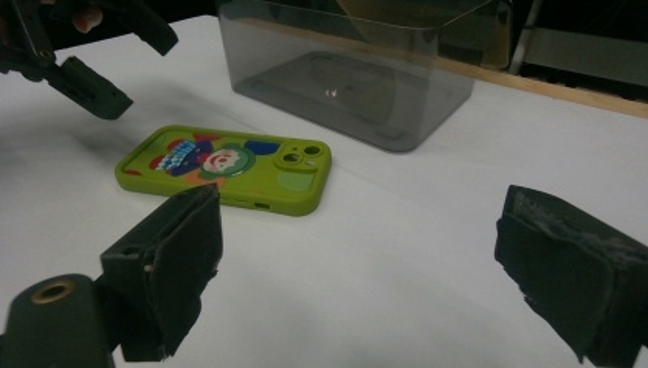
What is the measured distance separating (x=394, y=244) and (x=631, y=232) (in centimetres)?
15.3

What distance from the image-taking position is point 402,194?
9.52 inches

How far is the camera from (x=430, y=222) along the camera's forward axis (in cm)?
22.0

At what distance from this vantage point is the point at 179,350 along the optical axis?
0.159 metres

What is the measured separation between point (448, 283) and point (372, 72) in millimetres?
155

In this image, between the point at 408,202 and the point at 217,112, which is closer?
the point at 408,202

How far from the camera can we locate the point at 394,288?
0.602 feet

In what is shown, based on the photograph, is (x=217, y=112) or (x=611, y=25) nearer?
(x=217, y=112)

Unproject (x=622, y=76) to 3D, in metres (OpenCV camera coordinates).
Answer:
(1.160, -0.416, 1.301)

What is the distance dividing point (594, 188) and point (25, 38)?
1.242ft

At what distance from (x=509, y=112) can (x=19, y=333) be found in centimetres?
37.8

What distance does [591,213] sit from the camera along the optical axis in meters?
0.226

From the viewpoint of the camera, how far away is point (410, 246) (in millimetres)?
205

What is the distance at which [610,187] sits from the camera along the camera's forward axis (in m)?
0.246

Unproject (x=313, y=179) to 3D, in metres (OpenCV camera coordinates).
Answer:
(-0.007, -0.003, 0.237)

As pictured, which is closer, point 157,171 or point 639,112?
point 157,171

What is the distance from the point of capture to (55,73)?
197 mm

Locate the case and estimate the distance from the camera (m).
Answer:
(224, 163), 0.253 m
